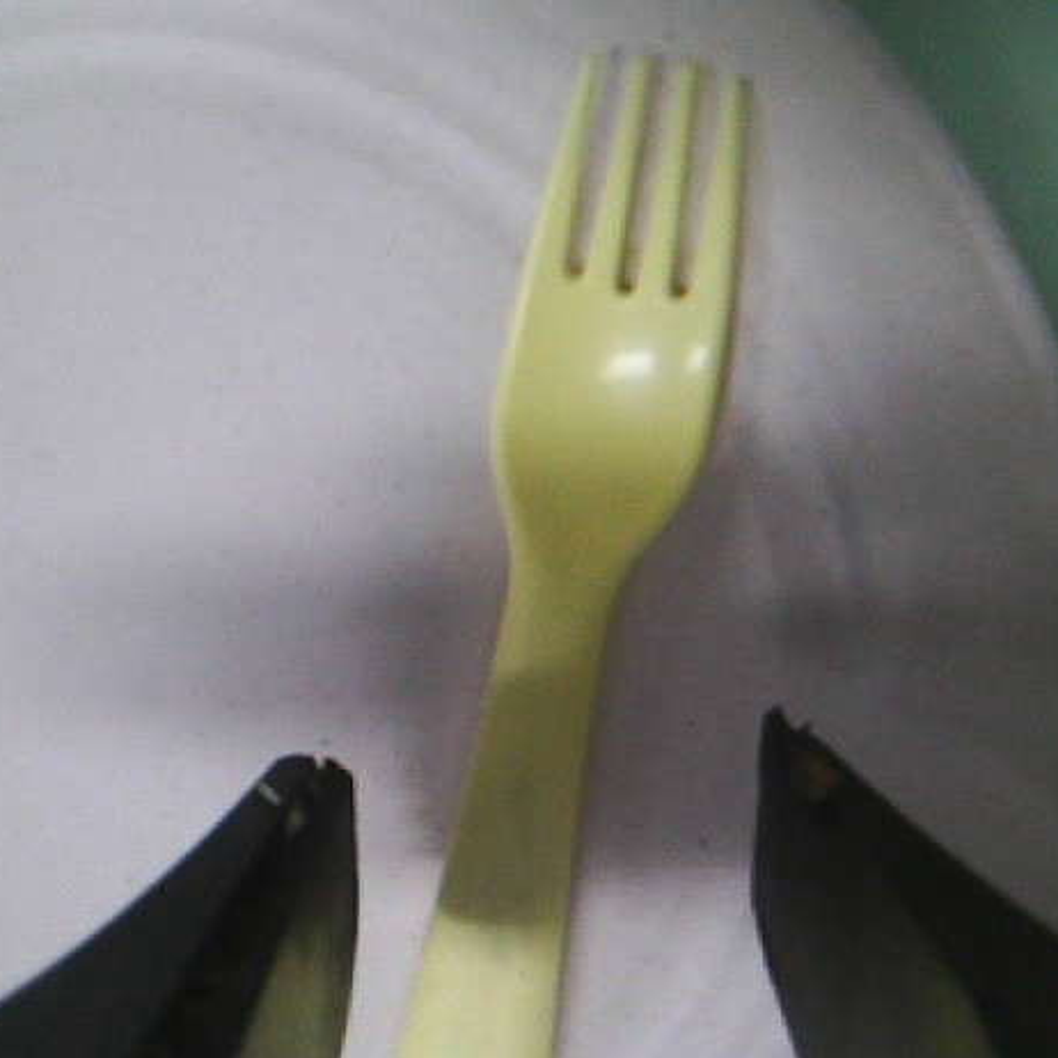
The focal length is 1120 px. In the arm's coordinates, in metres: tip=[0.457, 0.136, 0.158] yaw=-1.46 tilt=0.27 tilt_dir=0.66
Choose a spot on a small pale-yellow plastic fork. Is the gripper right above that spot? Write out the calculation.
Small pale-yellow plastic fork: at (617, 353)
Where the gripper would land: (576, 766)
Offset right in the image ≈ 0.005 m
Offset up in the image ≈ 0.049 m
Image right, in the arm's axes = (cos(yaw), sin(yaw)) = (cos(-1.46), sin(-1.46)) = (0.111, -0.994)
Image up, in the arm's axes = (-sin(yaw), cos(yaw)) = (0.994, 0.111)
Move = offset right × image right + offset up × image up = 0.005 × (0.111, -0.994) + 0.049 × (0.994, 0.111) = (0.049, 0.000) m
Target = tip + move = (0.457, 0.136) + (0.049, 0.000) = (0.506, 0.136) m
Length of the move = √(0.049² + 0.000²) = 0.049 m
Lined up (within 0.02 m)? 0.049 ≥ 0.02, so no
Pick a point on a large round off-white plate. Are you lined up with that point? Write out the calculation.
Large round off-white plate: at (163, 273)
Where the gripper would land: (576, 766)
Offset right in the image ≈ -0.051 m
Offset up in the image ≈ 0.060 m
Image right, in the arm's axes = (cos(yaw), sin(yaw)) = (cos(-1.46), sin(-1.46)) = (0.111, -0.994)
Image up, in the arm's axes = (-sin(yaw), cos(yaw)) = (0.994, 0.111)
Move = offset right × image right + offset up × image up = -0.051 × (0.111, -0.994) + 0.060 × (0.994, 0.111) = (0.054, 0.057) m
Target = tip + move = (0.457, 0.136) + (0.054, 0.057) = (0.511, 0.193) m
Length of the move = √(0.054² + 0.057²) = 0.079 m
Lined up (within 0.02 m)? 0.079 ≥ 0.02, so no
